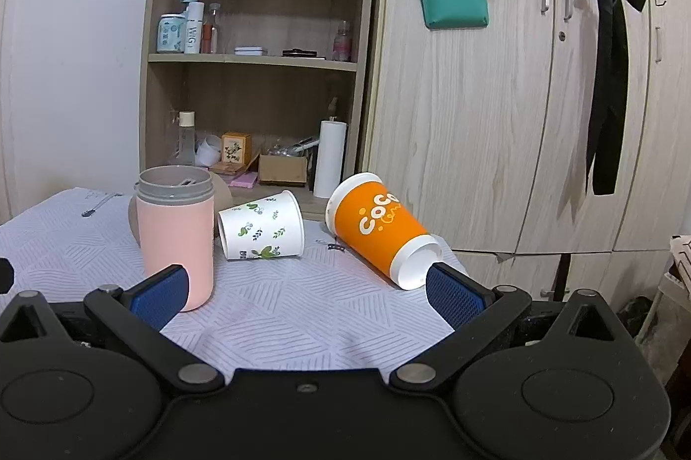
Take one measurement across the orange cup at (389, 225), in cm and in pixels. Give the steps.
Actual span: about 7.0 cm
Opposite edges: (362, 257), (405, 207)
Span in pixels = sqrt((405 - 362)^2 + (257 - 207)^2) = 66 px
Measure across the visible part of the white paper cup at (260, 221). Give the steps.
Actual span: about 6.1 cm
Opposite edges: (257, 200), (266, 258)
Span in pixels = sqrt((266 - 257)^2 + (258 - 200)^2) = 59 px
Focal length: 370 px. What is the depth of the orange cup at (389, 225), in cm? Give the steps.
Depth = focal length * actual span / span in pixels = 370 * 7.0 / 66 = 39.2 cm
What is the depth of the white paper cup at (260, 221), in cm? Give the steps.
Depth = focal length * actual span / span in pixels = 370 * 6.1 / 59 = 38.3 cm
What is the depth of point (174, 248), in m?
0.260
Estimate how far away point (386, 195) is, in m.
0.404
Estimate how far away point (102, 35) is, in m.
1.038
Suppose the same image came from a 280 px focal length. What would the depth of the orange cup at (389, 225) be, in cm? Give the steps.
Depth = focal length * actual span / span in pixels = 280 * 7.0 / 66 = 29.7 cm
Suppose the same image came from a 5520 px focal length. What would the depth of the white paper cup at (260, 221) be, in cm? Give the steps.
Depth = focal length * actual span / span in pixels = 5520 * 6.1 / 59 = 570.7 cm
